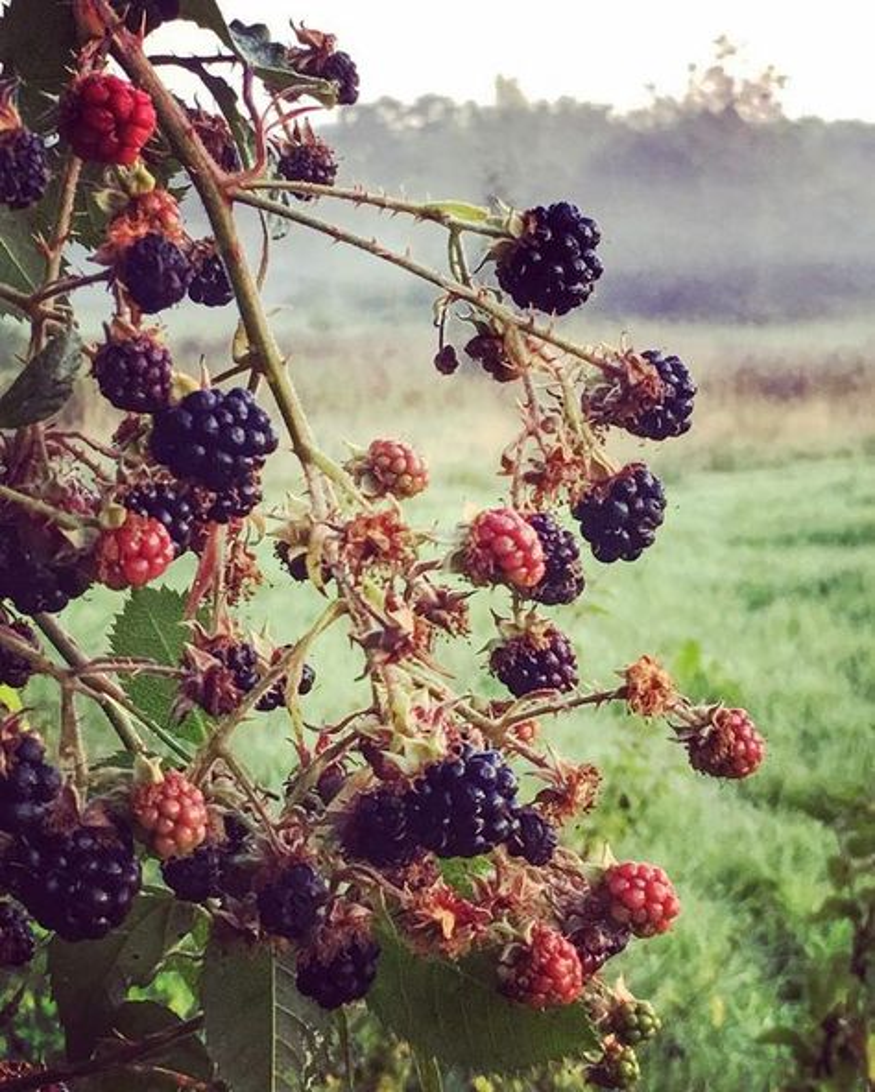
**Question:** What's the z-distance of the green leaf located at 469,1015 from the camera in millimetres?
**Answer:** 409 mm

